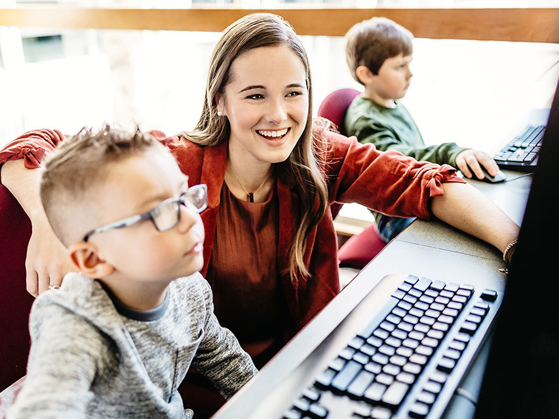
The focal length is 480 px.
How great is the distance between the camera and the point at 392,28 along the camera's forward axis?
174 centimetres

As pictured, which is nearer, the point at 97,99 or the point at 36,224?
the point at 36,224

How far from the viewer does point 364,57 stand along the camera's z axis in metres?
1.84

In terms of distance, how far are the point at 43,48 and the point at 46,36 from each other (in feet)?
0.28

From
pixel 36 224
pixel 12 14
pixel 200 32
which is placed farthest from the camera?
pixel 12 14

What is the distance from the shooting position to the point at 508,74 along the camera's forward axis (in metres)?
2.19

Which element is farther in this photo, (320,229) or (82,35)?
(82,35)

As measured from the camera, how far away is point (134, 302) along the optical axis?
2.23 ft

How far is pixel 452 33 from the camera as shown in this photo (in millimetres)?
1516

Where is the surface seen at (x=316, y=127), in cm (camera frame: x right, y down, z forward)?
(10, -22, 131)

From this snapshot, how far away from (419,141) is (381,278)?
1.21 m

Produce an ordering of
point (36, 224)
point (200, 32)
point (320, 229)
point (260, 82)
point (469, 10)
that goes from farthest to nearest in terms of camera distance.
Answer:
point (200, 32)
point (469, 10)
point (320, 229)
point (260, 82)
point (36, 224)

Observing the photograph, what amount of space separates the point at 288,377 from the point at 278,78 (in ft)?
2.13

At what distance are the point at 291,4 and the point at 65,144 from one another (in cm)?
141

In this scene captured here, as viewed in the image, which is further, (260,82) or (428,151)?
(428,151)

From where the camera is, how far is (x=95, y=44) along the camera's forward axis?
3298 millimetres

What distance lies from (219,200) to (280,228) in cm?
16

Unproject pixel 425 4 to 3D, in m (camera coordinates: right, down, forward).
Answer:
(0.66, -0.93, 2.18)

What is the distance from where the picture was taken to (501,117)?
2242mm

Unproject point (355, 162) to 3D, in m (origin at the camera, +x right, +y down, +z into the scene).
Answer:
(0.19, -0.12, 1.22)

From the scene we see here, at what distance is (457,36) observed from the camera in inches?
59.5

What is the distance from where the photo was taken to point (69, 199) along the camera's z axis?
2.06 ft

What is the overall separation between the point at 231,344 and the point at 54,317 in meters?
0.38
